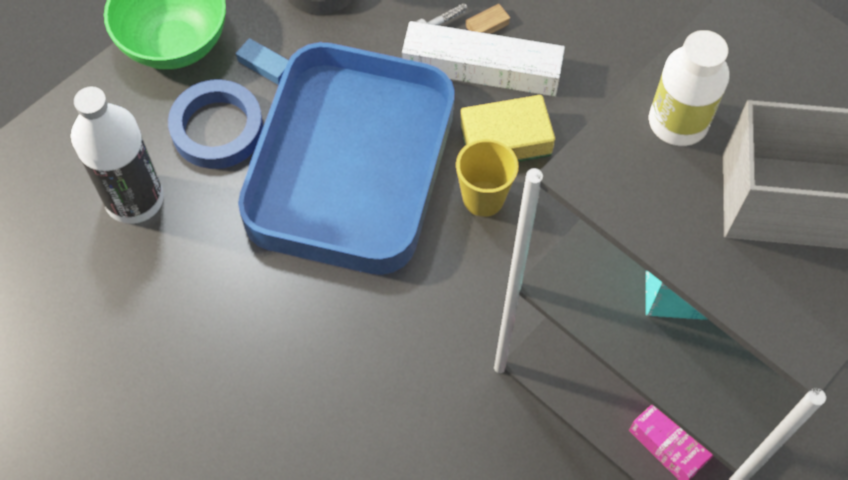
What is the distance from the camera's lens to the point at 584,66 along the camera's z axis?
142.6 cm

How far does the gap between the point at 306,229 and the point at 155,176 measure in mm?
176

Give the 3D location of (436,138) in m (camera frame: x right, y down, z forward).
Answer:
(0.015, -0.119, 1.377)

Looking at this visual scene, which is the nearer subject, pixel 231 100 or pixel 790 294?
pixel 790 294

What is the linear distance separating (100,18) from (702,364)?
180.8 centimetres

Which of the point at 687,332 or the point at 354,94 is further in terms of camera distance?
the point at 354,94

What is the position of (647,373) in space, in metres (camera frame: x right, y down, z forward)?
(0.195, 0.116, 1.027)

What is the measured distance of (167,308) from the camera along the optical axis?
4.210 ft

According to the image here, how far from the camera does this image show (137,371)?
125.1 cm

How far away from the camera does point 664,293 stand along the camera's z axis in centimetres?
100.6

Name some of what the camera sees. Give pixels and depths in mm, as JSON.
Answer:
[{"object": "block", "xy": [262, 60], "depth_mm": 1408}]

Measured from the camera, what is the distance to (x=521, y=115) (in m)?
1.350

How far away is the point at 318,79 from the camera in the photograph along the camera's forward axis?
55.62 inches

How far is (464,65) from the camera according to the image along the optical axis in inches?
54.57

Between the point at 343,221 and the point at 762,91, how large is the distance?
552 mm

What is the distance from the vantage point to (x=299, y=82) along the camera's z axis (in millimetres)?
1411

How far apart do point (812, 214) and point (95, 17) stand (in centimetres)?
197.0

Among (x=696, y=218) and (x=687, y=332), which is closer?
(x=696, y=218)
